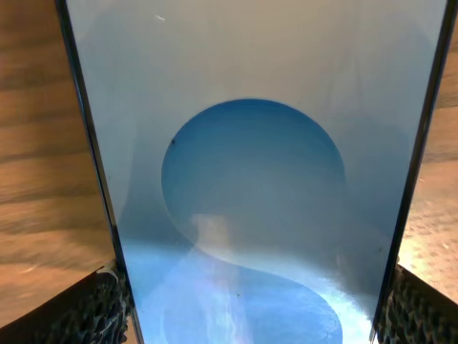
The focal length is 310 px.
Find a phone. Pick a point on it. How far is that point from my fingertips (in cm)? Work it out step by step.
Where the fingertips would meet: at (256, 282), depth ≈ 9.5 cm
Phone: at (258, 100), depth ≈ 7.0 cm
Ahead = object depth − fingertip depth = 7.0 − 9.5 = -2.5 cm
Right of the fingertips ≈ 0.1 cm
Down from the fingertips ≈ -5.0 cm
Distance = √(ahead² + right² + down²) = √((-2.5)² + 0.1² + (-5.0)²) = 5.6 cm
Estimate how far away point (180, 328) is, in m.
0.097
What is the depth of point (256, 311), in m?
0.093
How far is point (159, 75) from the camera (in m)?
0.068
